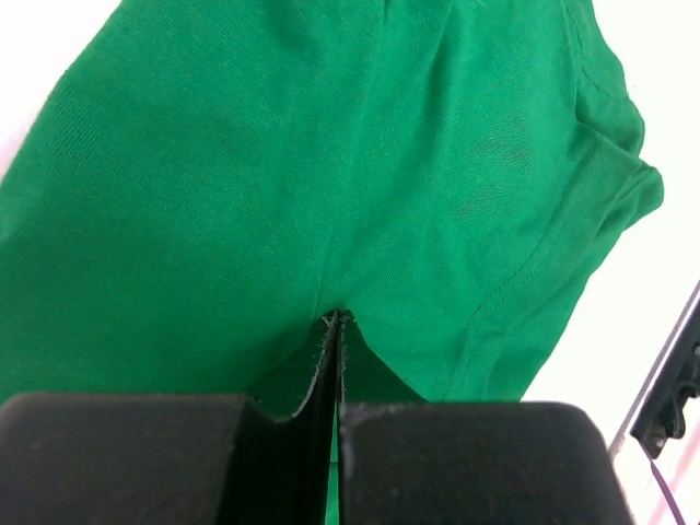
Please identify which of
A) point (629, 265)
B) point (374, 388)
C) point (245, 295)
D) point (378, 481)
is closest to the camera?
point (378, 481)

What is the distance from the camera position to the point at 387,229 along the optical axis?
14.6 centimetres

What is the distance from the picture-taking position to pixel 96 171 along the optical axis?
9.9 centimetres

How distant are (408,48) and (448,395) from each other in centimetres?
14.2

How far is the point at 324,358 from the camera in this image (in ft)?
0.34

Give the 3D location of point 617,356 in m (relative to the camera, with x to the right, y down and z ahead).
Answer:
(0.193, 0.067, 0.314)

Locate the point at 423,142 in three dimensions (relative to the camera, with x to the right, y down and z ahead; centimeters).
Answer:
(2.3, -4.2, 14.6)

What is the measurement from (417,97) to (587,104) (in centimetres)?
10.4

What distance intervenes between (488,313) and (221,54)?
0.482 ft

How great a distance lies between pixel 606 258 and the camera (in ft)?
0.85

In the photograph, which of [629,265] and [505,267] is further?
[629,265]

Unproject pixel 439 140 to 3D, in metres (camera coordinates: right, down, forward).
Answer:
(0.028, -0.043, 0.147)

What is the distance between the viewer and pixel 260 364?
5.31 inches

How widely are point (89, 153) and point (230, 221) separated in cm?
3.6

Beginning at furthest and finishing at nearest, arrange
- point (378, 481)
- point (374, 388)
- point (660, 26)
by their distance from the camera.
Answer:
point (660, 26) > point (374, 388) > point (378, 481)

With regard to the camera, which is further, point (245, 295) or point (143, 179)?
point (245, 295)

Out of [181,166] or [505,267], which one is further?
[505,267]

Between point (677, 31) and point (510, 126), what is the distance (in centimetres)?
16.1

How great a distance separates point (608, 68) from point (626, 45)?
0.081 ft

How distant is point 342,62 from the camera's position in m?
0.12

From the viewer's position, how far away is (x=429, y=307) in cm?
16.8

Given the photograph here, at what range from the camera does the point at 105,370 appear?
11.5cm

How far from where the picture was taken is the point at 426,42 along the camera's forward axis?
0.14 m
